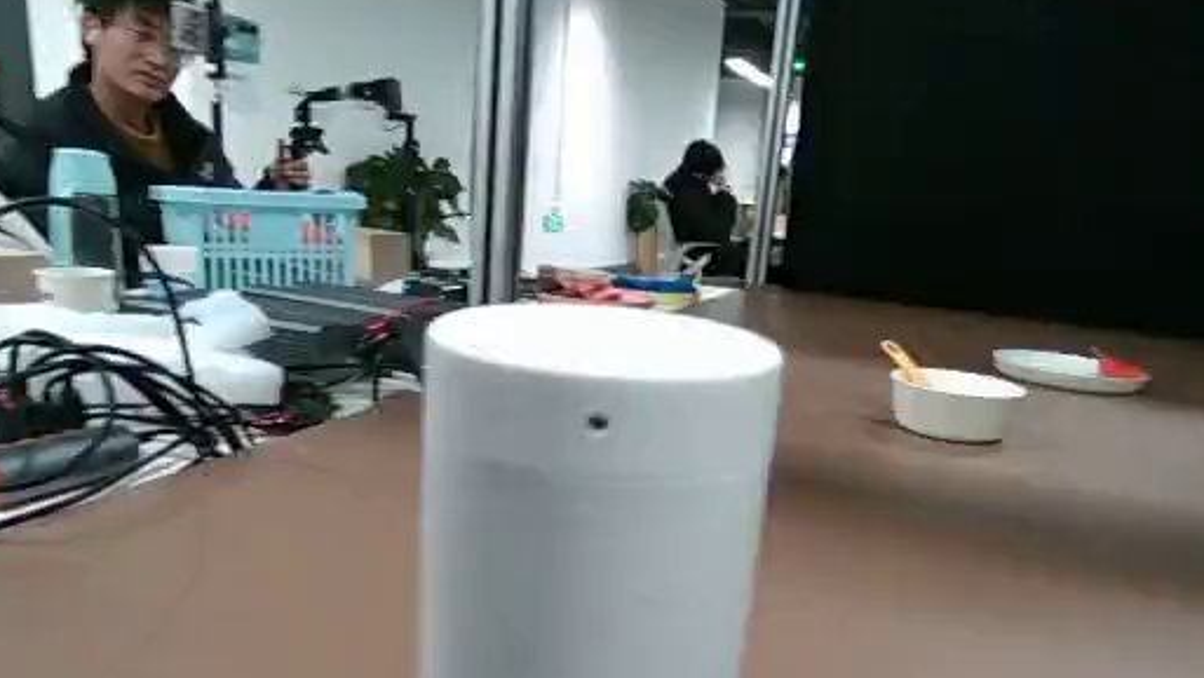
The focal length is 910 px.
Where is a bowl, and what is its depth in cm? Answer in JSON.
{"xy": [961, 404], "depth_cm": 80.4}
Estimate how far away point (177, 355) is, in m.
0.661
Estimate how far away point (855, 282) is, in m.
1.905
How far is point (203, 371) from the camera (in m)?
0.689
